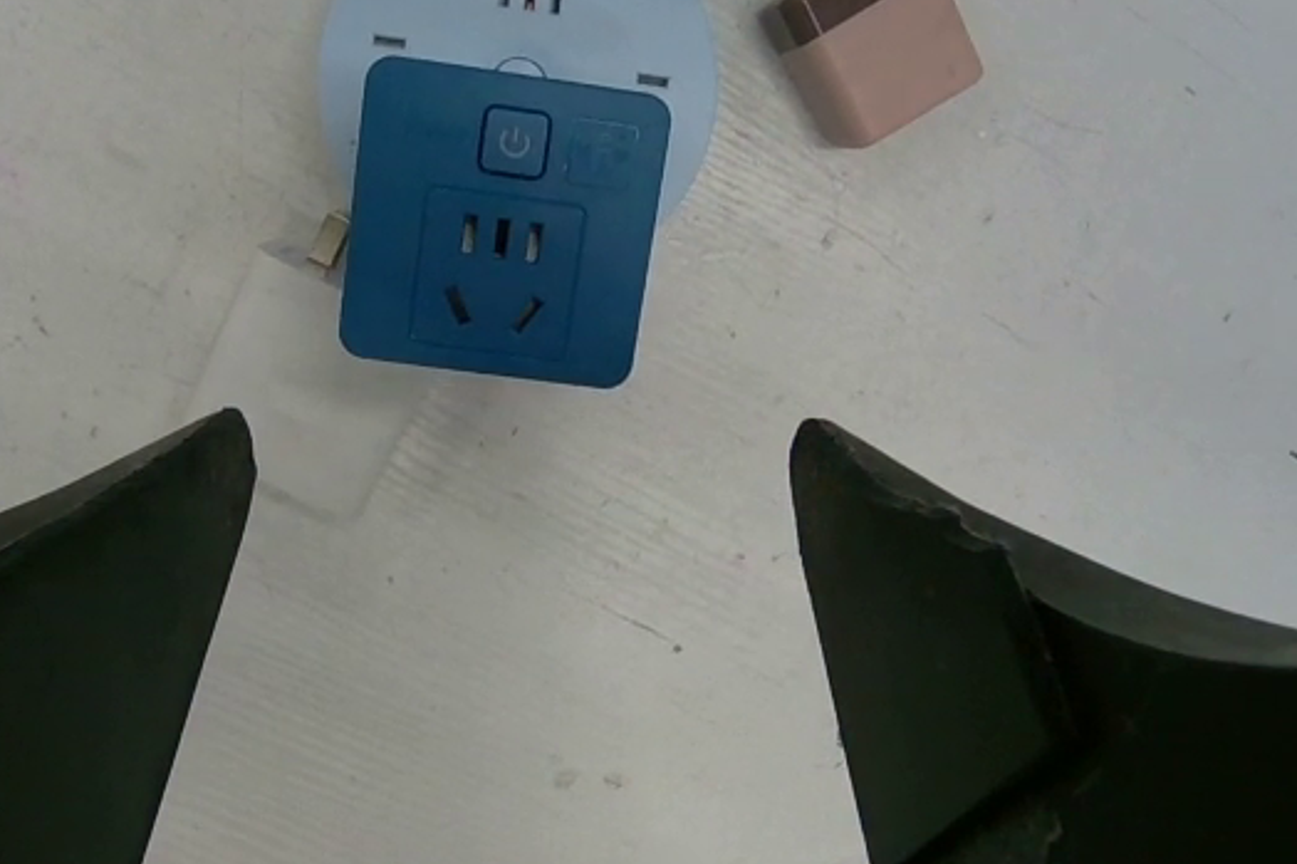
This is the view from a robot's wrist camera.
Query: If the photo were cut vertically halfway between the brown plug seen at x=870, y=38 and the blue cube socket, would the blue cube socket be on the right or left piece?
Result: left
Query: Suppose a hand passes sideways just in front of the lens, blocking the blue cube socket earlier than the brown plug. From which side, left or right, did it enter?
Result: left
